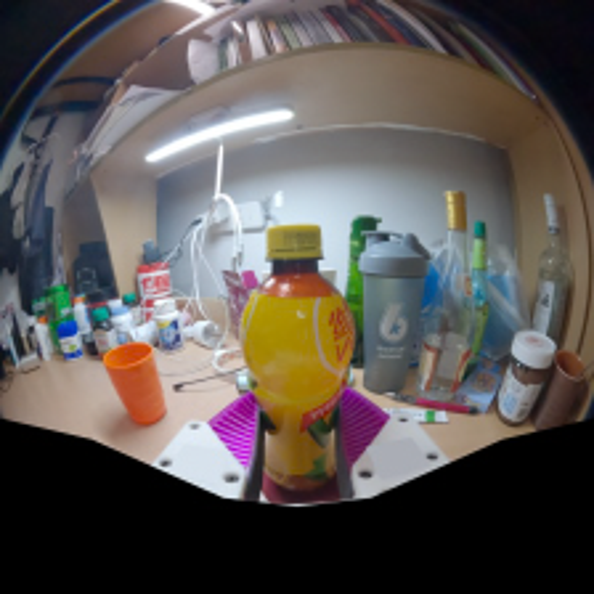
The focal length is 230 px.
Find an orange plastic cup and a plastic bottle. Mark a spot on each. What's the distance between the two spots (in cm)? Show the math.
Orange plastic cup: at (131, 367), depth: about 19.7 cm
Plastic bottle: at (298, 330), depth: about 8.4 cm
Gap in the image plane: about 19.7 cm
Depth gap = 19.7 - 8.4 = 11.3 cm
Straight-line distance = sqrt(gap in the image plane^2 + depth gap^2) = sqrt(19.7^2 + 11.3^2) = 22.7 cm
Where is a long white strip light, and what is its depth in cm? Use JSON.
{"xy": [255, 120], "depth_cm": 27.4}
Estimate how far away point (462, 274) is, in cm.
22.9
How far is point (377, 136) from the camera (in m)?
0.458
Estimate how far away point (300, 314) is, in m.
0.084
